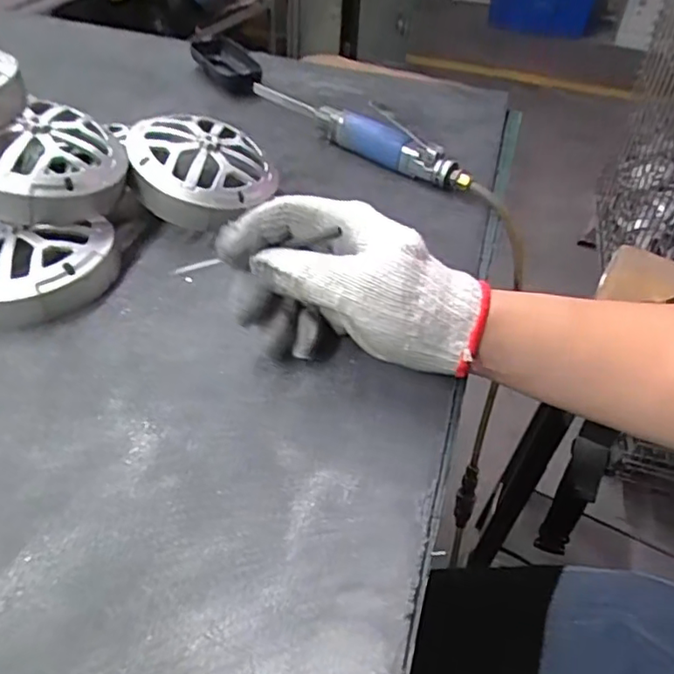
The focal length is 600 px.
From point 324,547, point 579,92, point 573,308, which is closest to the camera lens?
point 324,547

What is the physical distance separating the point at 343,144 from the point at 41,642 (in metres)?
0.474

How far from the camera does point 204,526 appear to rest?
0.981ft

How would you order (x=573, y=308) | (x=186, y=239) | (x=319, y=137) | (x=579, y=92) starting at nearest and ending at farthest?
1. (x=573, y=308)
2. (x=186, y=239)
3. (x=319, y=137)
4. (x=579, y=92)

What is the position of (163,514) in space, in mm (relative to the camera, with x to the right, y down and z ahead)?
(-88, 90, 303)

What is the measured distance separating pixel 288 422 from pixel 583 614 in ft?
0.930

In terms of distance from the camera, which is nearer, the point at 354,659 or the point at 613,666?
the point at 354,659

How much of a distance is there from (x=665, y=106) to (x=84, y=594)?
5.866 feet

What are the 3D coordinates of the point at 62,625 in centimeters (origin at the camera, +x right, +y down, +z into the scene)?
(-12.0, 12.6, 26.1)

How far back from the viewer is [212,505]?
30.8 centimetres

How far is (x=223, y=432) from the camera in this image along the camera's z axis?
13.45 inches

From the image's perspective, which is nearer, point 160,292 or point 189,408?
point 189,408

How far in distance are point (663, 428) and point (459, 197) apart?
0.859 ft

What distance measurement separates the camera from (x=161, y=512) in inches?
11.93

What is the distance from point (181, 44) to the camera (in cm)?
67.5

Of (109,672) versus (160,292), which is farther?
(160,292)

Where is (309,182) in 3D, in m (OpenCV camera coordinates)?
(-0.024, -0.134, 0.517)

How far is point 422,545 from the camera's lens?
0.299 m

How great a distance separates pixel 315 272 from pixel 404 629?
0.608ft

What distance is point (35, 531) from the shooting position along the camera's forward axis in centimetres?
29.2

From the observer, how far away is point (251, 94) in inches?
24.78

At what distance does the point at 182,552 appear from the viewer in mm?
289

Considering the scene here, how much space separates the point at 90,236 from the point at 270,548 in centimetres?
25.4
